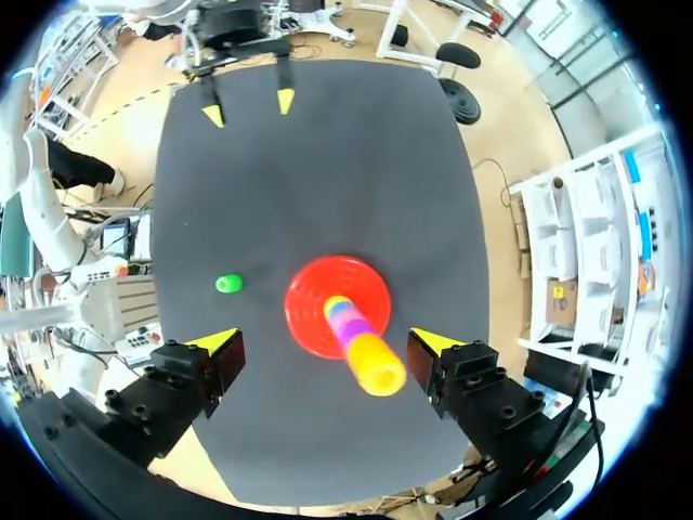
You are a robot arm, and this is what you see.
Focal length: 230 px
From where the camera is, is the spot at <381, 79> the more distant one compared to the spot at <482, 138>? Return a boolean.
false
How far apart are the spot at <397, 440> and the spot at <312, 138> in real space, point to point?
0.643 metres
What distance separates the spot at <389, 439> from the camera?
0.356 metres
